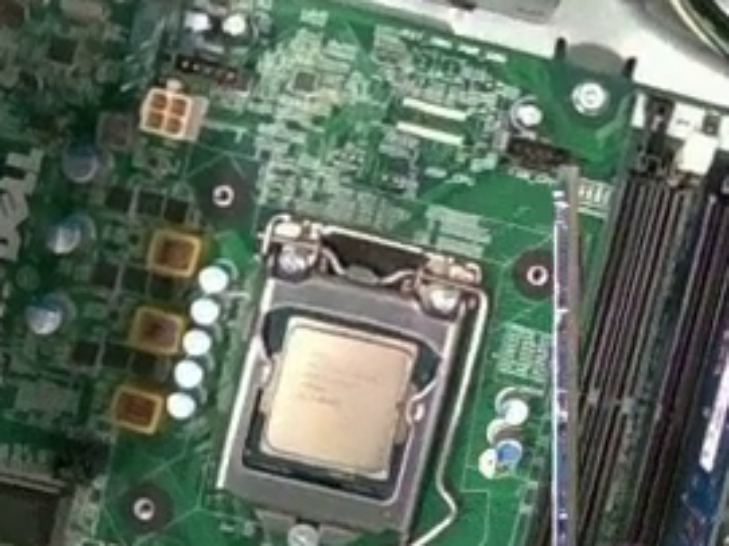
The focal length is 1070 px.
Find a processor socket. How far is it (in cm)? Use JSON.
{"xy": [356, 380], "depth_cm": 24.3}
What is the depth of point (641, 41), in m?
0.26
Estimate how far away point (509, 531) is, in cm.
25.1
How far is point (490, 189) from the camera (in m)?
0.25
